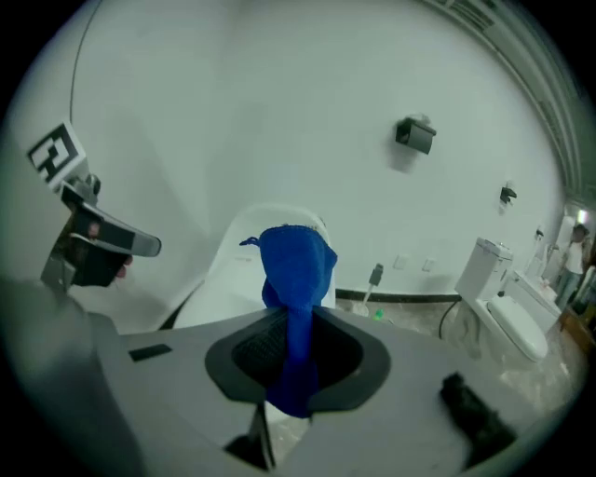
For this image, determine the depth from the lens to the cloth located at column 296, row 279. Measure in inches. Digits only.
4.1

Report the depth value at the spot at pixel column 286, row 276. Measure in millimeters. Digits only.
106

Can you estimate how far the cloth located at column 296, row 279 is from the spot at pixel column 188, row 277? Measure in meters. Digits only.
0.924

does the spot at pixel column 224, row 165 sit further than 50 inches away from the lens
no

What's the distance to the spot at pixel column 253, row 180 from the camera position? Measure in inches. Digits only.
28.3

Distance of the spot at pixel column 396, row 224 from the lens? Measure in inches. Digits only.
28.1

